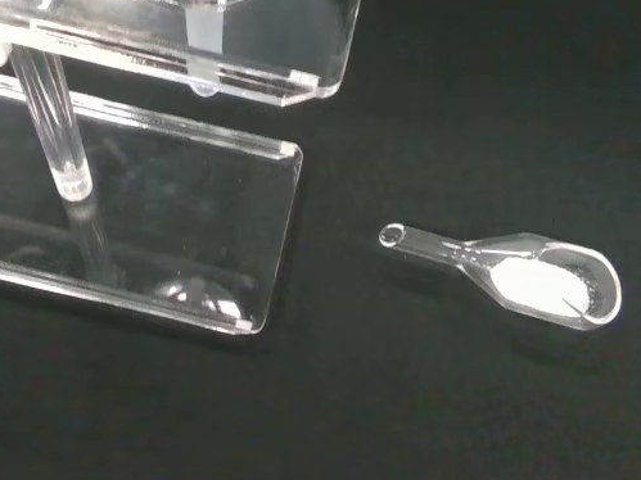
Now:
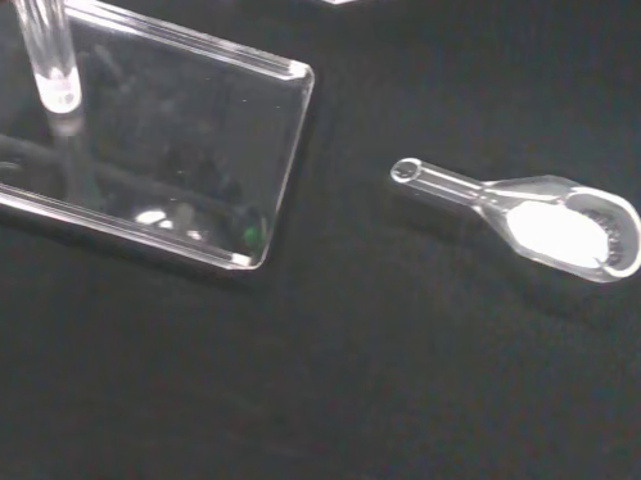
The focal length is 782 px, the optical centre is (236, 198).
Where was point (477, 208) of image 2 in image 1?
[460, 267]
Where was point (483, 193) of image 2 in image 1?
[465, 252]
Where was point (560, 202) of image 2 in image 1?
[536, 257]
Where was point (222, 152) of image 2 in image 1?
[223, 226]
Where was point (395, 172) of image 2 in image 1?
[382, 237]
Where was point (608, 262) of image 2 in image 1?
[588, 310]
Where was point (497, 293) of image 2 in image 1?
[486, 344]
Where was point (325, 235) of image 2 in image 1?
[321, 298]
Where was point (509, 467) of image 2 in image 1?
out of view
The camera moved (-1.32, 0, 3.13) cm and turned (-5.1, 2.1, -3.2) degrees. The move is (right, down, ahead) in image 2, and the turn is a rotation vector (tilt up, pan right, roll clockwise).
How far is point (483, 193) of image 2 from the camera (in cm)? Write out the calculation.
In image 1: (465, 252)
Lens distortion: small
With the camera's turn undone = (465, 252) rotated by (5.1, -2.1, 3.2) degrees = (432, 194)
Disparity in x = 432 − 483 = -51 px
Pixels from centre = 432 − 236 = 196 px
Depth = (focal length × move right − pixels from centre × move ahead) / disparity = (782 × (-1.32) − 196 × 3.13) / (-51) = (-1032.24 − 613.48) / (-51) = -1645.72 / (-51) = 32.3 cm
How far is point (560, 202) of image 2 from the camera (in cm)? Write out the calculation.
In image 1: (536, 257)
Lens distortion: small
With the camera's turn undone = (536, 257) rotated by (5.1, -2.1, 3.2) degrees = (501, 203)
Disparity in x = 501 − 560 = -59 px
Pixels from centre = 501 − 236 = 265 px
Depth = (focal length × move right − pixels from centre × move ahead) / disparity = (782 × (-1.32) − 265 × 3.13) / (-59) = (-1032.24 − 829.45) / (-59) = -1861.69 / (-59) = 31.6 cm
